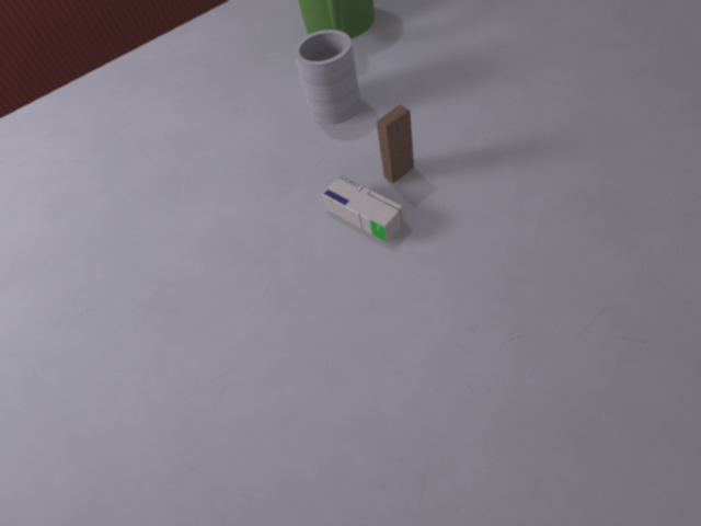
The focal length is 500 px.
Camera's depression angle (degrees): 54
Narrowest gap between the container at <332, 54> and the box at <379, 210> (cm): 8.1
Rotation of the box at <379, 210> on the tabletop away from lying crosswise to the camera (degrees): 40
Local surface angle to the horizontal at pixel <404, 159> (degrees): 90
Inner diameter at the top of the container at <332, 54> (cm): 3.9
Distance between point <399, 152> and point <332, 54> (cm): 12.8
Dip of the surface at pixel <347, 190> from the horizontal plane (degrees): 0
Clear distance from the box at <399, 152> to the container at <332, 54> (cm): 7.6
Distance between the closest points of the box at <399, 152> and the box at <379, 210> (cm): 2.5
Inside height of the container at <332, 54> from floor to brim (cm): 5.8
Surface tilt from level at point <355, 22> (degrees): 88
